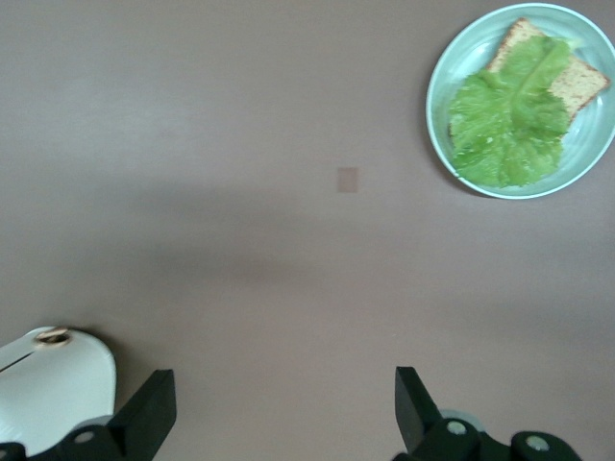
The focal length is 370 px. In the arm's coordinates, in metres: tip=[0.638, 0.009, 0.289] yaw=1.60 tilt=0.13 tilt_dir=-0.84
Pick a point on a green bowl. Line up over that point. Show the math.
Green bowl: at (588, 138)
Where the gripper would land: (325, 244)
Gap right in the picture ~ 0.285 m
Gap up in the picture ~ 0.117 m
Picture right, in the arm's axes = (cos(yaw), sin(yaw)) = (cos(1.60), sin(1.60)) = (-0.029, 1.000)
Picture up, in the arm's axes = (-sin(yaw), cos(yaw)) = (-1.000, -0.029)
Move = gap right * picture right + gap up * picture up = 0.285 * (-0.029, 1.000) + 0.117 * (-1.000, -0.029) = (-0.125, 0.282) m
New position = tip + move = (0.638, 0.009) + (-0.125, 0.282) = (0.513, 0.291) m
Distance to move = sqrt((-0.125)**2 + 0.282**2) = 0.308 m
Lined up to begin with (within 0.02 m)? 0.308 >= 0.02, so no
